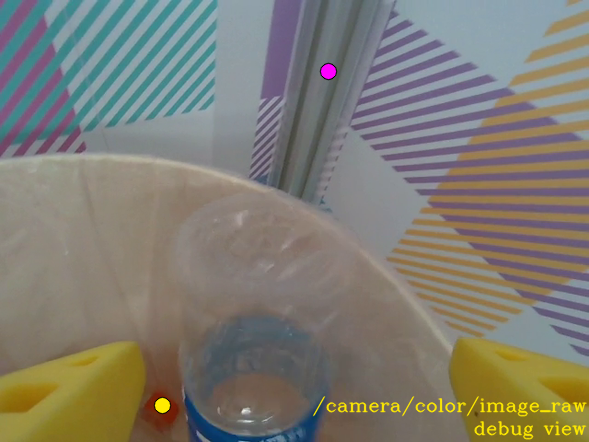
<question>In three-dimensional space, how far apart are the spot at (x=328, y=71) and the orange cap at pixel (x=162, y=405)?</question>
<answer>They're about 25.8 cm apart.</answer>
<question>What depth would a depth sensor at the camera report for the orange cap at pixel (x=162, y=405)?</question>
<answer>Around 24.5 cm.</answer>
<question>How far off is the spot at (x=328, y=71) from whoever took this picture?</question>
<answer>25.4 cm, roughly.</answer>
